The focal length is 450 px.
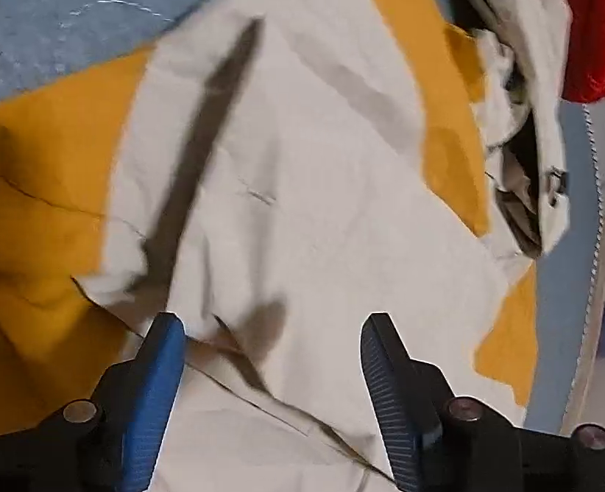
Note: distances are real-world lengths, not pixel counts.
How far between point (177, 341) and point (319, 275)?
0.10 metres

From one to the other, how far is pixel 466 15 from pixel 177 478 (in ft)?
1.49

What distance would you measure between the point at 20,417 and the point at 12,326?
0.03 m

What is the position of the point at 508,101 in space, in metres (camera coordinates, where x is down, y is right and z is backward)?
(-0.116, 0.174, -0.335)

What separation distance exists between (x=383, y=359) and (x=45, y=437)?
77 mm

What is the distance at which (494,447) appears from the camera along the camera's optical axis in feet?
0.23

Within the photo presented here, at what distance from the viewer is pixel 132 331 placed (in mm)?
139

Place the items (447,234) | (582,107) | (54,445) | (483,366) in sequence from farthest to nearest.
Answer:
1. (582,107)
2. (483,366)
3. (447,234)
4. (54,445)

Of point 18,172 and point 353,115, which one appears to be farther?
point 353,115

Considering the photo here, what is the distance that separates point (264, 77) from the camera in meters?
0.16

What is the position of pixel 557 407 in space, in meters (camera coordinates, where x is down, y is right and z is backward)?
(0.380, 0.585, -0.871)

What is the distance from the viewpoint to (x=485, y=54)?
301mm

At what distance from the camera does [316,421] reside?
0.21 m

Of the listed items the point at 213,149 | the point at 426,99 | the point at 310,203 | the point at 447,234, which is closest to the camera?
the point at 213,149

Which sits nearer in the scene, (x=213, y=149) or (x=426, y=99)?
(x=213, y=149)

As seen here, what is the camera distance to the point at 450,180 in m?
0.28

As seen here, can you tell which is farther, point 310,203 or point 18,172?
point 310,203

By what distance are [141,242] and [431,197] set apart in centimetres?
18.7

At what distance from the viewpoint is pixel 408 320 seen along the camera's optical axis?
0.27m

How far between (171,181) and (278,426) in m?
0.12

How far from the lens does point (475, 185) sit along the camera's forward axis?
0.967ft

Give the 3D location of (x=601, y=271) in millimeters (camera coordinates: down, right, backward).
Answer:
(99, 917, -1165)

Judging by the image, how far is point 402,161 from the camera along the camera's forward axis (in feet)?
0.79
